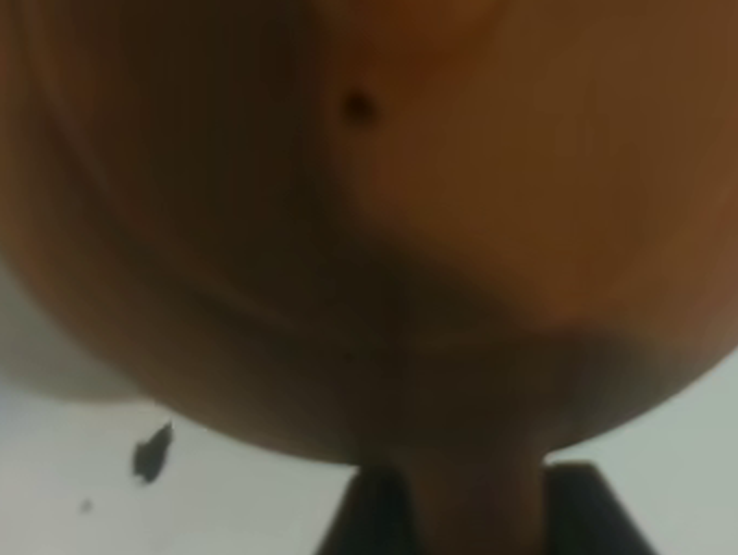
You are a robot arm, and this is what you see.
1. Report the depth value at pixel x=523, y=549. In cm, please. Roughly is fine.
11
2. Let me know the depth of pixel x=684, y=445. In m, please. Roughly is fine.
0.39
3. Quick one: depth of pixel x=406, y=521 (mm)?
105
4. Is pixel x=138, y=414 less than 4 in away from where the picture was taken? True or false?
false
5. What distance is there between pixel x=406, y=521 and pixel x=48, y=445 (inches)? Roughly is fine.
5
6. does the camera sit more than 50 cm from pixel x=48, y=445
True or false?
false
